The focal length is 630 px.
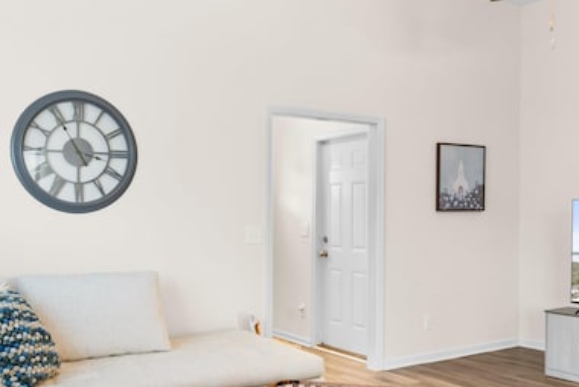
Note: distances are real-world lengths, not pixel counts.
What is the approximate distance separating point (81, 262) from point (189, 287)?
0.69 m

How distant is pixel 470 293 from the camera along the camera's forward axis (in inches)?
213

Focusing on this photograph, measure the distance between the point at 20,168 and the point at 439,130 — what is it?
10.7 ft

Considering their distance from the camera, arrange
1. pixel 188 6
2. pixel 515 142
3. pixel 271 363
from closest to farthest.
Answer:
pixel 271 363 < pixel 188 6 < pixel 515 142

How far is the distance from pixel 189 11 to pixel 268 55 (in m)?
0.61

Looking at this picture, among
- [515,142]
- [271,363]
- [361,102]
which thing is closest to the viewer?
[271,363]

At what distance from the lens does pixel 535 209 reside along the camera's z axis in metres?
5.63

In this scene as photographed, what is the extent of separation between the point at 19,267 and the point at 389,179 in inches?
108

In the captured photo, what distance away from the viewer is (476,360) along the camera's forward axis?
5156 mm

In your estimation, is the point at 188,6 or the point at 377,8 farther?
the point at 377,8

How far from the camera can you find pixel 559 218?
5411mm

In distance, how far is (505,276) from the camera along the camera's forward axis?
5651mm

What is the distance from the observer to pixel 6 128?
138 inches

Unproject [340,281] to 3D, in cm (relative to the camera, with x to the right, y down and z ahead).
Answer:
(47, 81, 577)

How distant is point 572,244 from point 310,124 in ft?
8.56

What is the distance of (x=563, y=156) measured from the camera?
542cm

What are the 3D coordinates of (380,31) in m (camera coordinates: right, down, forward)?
(0.71, -1.26, 4.93)

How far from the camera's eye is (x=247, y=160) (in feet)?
14.1

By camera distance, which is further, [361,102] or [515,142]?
[515,142]

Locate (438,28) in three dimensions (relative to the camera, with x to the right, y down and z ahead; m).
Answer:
(1.24, -1.38, 5.25)

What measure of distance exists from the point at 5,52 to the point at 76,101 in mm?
437

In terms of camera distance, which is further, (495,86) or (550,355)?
(495,86)

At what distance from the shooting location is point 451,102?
5.33m
